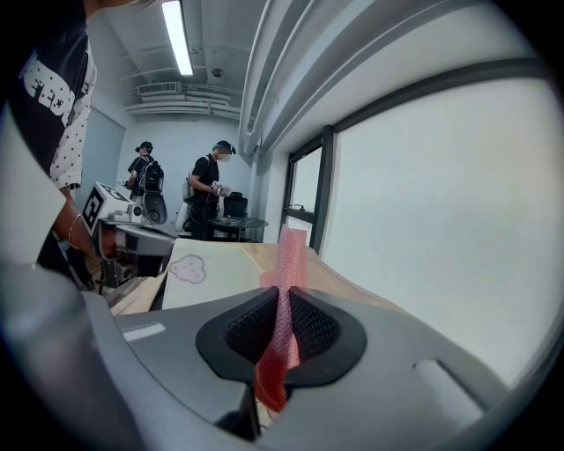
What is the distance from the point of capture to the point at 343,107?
73.6cm

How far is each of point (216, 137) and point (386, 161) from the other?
9.800 feet

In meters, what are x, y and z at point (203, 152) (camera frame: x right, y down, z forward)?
(-1.665, -1.432, 2.288)

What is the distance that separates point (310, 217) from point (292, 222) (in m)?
0.511

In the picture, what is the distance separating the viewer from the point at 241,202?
263.9cm

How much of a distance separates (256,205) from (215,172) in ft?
3.640

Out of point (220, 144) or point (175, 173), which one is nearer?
point (220, 144)

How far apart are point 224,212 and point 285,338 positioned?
2.776m

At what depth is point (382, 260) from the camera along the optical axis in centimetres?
65.4

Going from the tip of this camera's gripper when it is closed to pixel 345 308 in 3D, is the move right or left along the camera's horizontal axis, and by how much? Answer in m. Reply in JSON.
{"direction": "right", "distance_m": 0.043}

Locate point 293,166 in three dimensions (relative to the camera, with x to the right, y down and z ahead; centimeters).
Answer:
(14.2, -83.2, 185.9)

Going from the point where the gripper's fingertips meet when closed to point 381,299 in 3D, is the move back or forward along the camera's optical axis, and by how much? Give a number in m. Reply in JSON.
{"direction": "forward", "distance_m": 0.236}

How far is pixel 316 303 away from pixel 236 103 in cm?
323.8

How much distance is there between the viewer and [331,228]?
1.126 metres

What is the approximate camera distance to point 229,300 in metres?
0.074

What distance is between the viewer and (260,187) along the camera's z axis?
237.9 centimetres

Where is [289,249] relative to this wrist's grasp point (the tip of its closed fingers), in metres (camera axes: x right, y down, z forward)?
(0.012, -0.028, 0.011)

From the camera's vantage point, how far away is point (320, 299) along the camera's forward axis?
82mm

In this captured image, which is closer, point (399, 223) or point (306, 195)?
point (399, 223)

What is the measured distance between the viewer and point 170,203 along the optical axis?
221.1cm

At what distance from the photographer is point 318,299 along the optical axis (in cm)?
8.1

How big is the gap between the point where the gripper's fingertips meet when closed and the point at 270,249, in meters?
0.623

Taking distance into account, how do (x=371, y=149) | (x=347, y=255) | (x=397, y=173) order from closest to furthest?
1. (x=397, y=173)
2. (x=371, y=149)
3. (x=347, y=255)

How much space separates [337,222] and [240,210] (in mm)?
2107

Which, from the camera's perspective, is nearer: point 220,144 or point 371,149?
point 371,149

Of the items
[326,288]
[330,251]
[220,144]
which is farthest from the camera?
[220,144]

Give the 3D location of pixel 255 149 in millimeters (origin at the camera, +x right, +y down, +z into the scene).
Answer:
(-549, -1382, 2282)
